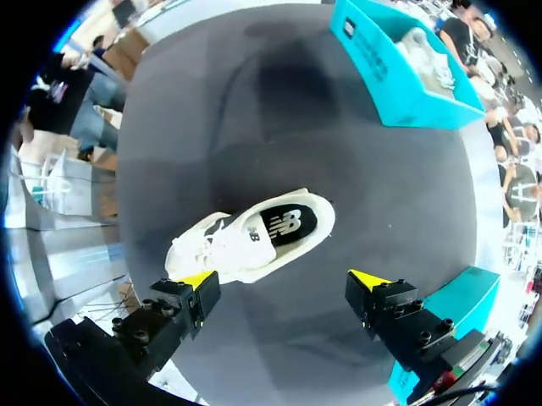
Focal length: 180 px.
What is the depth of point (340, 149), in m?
0.297
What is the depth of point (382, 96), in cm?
26.0
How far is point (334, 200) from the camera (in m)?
0.296
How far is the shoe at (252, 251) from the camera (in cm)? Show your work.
Actual size ≈ 8.0 cm
Edge pixels: (242, 212), (260, 278)
Size in the image = √((260 − 242)² + (278 − 212)²) = 68 px
Depth = focal length × actual size ÷ size in the image = 180 × 8.0 ÷ 68 = 21.2 cm
